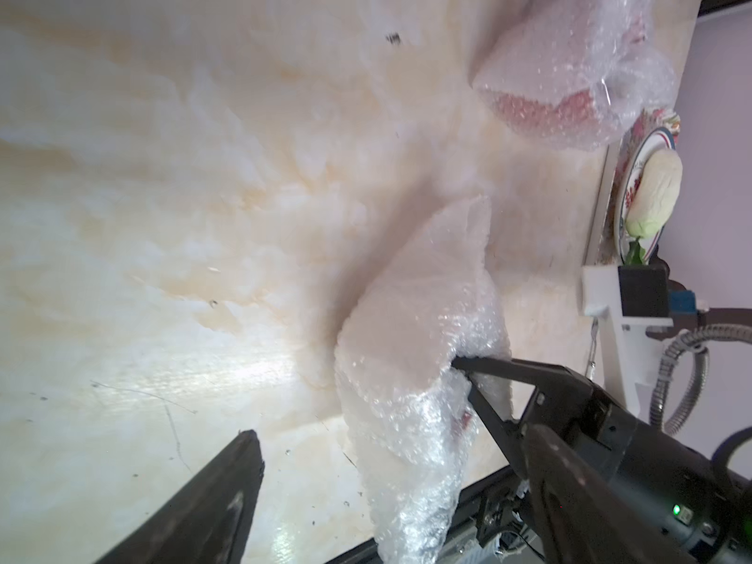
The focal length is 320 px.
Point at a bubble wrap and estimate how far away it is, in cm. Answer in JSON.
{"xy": [569, 77], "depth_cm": 20.7}
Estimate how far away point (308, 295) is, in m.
0.221
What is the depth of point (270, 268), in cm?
20.3
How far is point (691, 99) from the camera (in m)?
0.575
